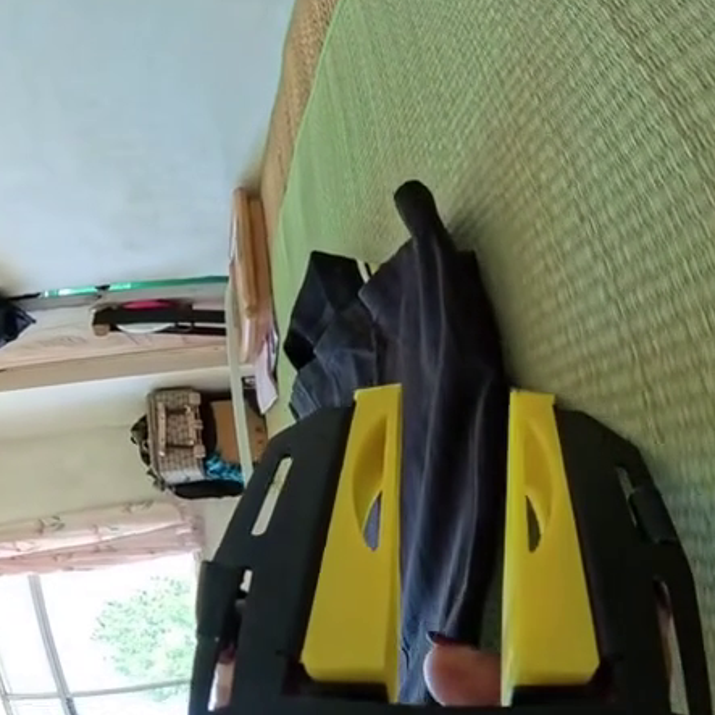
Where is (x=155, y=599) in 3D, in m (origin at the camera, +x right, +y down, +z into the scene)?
(-1.488, 1.619, 2.787)

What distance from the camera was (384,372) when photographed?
1.025 feet

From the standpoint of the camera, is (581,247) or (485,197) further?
(485,197)

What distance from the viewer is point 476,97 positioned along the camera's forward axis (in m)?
0.197

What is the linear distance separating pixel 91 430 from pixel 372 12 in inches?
128.71

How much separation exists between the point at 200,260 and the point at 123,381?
4.004 feet

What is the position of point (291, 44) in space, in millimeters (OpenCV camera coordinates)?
(-130, -512, 660)

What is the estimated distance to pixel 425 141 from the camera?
25.7 centimetres

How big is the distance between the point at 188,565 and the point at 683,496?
333.7 centimetres

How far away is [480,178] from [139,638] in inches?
143.02

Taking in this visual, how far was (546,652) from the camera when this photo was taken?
54 mm

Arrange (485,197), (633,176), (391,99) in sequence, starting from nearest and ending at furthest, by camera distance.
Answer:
(633,176)
(485,197)
(391,99)

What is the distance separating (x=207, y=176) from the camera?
102.4cm

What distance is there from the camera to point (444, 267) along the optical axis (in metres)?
0.193

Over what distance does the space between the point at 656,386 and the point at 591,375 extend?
2.8cm

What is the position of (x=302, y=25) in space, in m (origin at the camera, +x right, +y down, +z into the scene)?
(-0.103, -0.491, 0.585)

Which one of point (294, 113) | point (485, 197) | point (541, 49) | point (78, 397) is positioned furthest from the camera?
point (78, 397)

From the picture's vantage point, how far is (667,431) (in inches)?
4.27

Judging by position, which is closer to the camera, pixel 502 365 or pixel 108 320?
pixel 502 365

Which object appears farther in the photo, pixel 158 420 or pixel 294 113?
pixel 158 420

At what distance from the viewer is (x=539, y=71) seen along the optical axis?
151 millimetres

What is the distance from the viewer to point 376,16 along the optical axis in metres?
0.325

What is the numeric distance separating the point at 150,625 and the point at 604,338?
3574 mm
